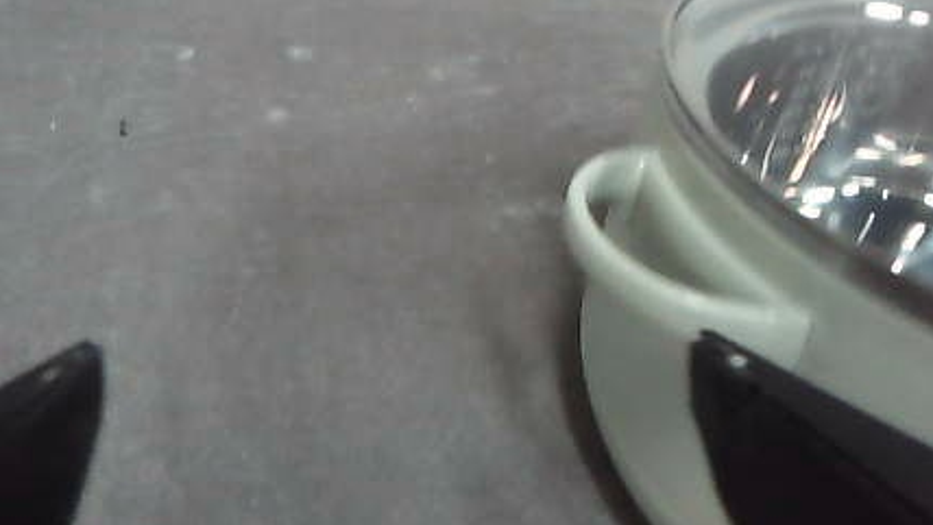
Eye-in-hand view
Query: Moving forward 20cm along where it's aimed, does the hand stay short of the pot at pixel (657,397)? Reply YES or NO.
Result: NO
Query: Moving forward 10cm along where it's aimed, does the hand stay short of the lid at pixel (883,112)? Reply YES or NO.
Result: YES
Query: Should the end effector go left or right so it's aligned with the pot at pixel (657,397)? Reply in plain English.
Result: Relative to the end effector, the pot at pixel (657,397) falls on the right.
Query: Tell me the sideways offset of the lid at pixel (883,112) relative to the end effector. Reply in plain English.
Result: The left-right offset of the lid at pixel (883,112) with respect to the end effector is 18.4cm right.
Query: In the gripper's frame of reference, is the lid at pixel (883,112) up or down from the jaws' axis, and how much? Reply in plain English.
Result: The up/down move of the end effector in its own frame that lines it up with the lid at pixel (883,112) is 4.0cm down.
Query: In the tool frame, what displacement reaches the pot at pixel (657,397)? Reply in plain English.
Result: In the end effector's own frame, reaching the pot at pixel (657,397) takes a move of 7.3cm right, 8.6cm down and 12.3cm forward.
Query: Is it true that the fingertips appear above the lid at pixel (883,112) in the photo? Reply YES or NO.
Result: NO.
